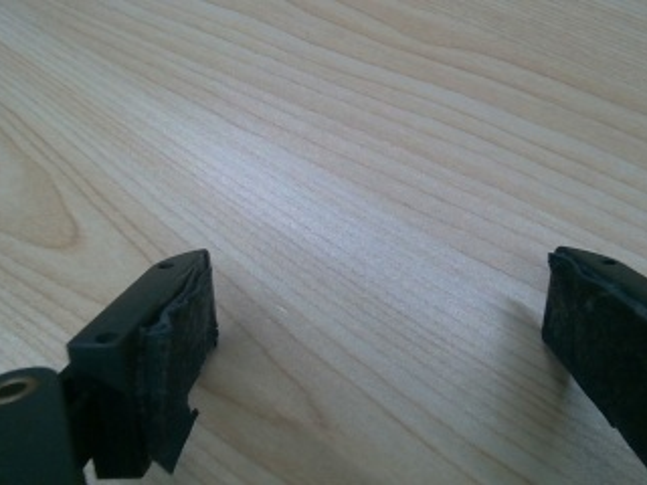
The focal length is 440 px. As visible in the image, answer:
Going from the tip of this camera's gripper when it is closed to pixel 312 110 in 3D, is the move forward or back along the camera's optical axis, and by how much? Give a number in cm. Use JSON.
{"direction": "forward", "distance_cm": 2.6}

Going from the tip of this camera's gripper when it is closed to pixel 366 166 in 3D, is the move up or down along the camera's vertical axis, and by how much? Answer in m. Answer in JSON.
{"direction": "up", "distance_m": 0.031}

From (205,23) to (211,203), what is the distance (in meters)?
0.080

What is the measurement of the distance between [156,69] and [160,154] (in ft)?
0.123

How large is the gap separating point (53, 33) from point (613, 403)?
0.198m

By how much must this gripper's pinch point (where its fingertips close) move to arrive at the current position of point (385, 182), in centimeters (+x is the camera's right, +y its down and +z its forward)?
(0.4, -2.5, 1.2)

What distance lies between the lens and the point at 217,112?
0.139 meters

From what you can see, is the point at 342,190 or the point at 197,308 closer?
the point at 197,308

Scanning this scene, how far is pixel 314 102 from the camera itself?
140mm

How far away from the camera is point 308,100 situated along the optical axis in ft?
0.461

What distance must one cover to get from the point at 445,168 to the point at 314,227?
42mm

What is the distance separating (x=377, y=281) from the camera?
10.9 cm

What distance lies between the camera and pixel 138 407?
0.208 ft

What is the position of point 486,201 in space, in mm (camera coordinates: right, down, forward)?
(45, -12, 120)

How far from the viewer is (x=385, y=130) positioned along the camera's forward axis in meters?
0.133

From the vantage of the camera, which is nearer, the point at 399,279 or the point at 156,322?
the point at 156,322

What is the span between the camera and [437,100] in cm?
13.9

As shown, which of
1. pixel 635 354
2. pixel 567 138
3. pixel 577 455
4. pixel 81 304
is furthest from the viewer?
pixel 567 138

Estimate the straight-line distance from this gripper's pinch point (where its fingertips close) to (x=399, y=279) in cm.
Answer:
0.6

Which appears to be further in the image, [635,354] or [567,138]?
[567,138]

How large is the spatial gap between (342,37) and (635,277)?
0.405 ft

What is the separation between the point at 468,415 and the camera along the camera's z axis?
9.3cm

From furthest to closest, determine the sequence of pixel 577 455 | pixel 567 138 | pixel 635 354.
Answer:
pixel 567 138
pixel 577 455
pixel 635 354

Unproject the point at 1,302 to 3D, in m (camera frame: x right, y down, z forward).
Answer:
(-0.079, 0.015, 0.110)

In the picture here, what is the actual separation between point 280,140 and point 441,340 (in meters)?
0.074

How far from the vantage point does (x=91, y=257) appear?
0.378ft

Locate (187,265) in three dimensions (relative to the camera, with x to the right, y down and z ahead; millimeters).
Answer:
(-25, 4, 82)
